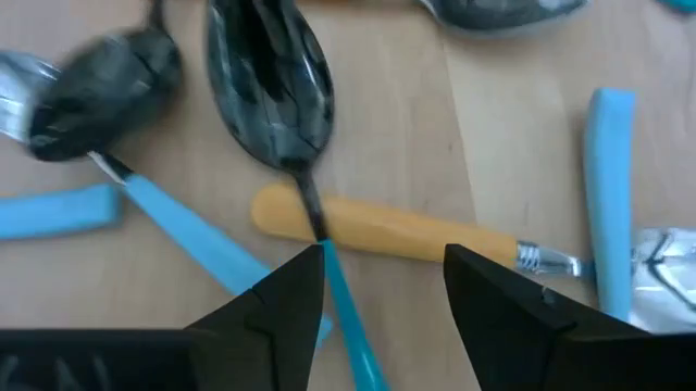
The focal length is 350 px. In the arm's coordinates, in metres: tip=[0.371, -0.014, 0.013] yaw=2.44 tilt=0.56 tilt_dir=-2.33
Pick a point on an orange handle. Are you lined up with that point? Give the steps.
Orange handle: at (393, 230)
Where the gripper would land: (377, 258)
Offset right in the image: about 0.004 m
Offset up in the image: about 0.009 m
Image right, in the arm's axes = (cos(yaw), sin(yaw)) = (cos(2.44), sin(2.44)) = (-0.764, 0.645)
Image up, in the arm's axes = (-sin(yaw), cos(yaw)) = (-0.645, -0.764)
Move = offset right * image right + offset up * image up = 0.004 * (-0.764, 0.645) + 0.009 * (-0.645, -0.764) = (-0.009, -0.004) m
Target = tip + move = (0.371, -0.014) + (-0.009, -0.004) = (0.362, -0.018) m
Length of the move = sqrt((-0.009)^2 + (-0.004)^2) = 0.010 m
Lined up (within 0.02 m)? 0.010 < 0.02, so yes
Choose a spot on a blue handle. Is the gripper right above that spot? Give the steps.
Blue handle: at (347, 307)
Where the gripper would land: (377, 258)
Offset right in the image: about -0.011 m
Offset up in the image: about -0.017 m
Image right, in the arm's axes = (cos(yaw), sin(yaw)) = (cos(2.44), sin(2.44)) = (-0.764, 0.645)
Image up, in the arm's axes = (-sin(yaw), cos(yaw)) = (-0.645, -0.764)
Move = offset right * image right + offset up * image up = -0.011 * (-0.764, 0.645) + (-0.017) * (-0.645, -0.764) = (0.019, 0.006) m
Target = tip + move = (0.371, -0.014) + (0.019, 0.006) = (0.390, -0.008) m
Length of the move = sqrt(0.019^2 + 0.006^2) = 0.01992 m
Lined up (within 0.02 m)? 0.01992 < 0.02, so yes
